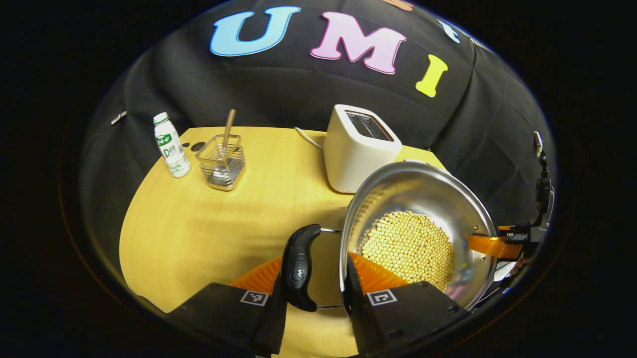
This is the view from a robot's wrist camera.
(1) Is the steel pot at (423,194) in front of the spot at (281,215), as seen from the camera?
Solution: yes
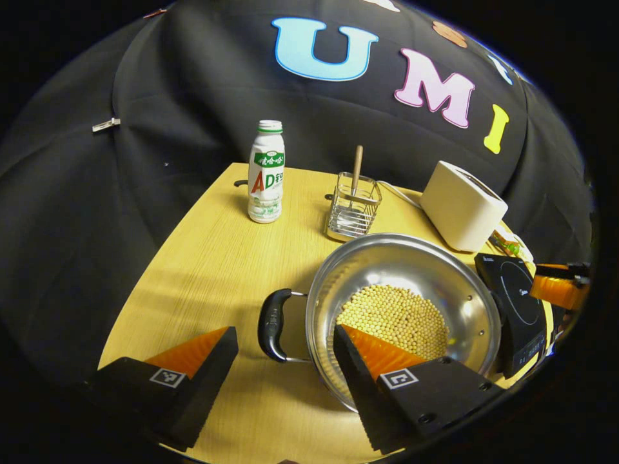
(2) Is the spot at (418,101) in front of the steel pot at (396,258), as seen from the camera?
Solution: no
